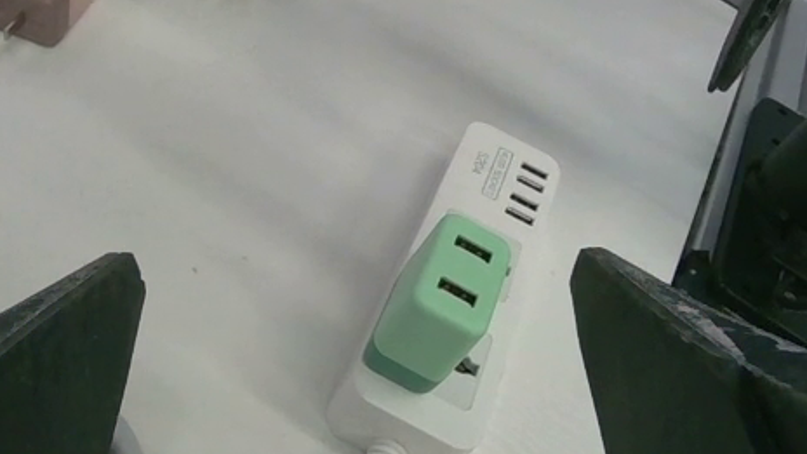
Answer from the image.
In a NumPy image array indexed as img[row, col] with row 0 at the top, is the row index of the white power strip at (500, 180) larger than that of the green plug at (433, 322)?
=> No
Assuming they are the same real size, which would fill less of this camera's frame, the green plug or the white power strip?
=> The white power strip
A caption banner slides in from one edge of the photo. From which edge, bottom or top, must it come to cover the green plug before the white power strip?
=> Bottom
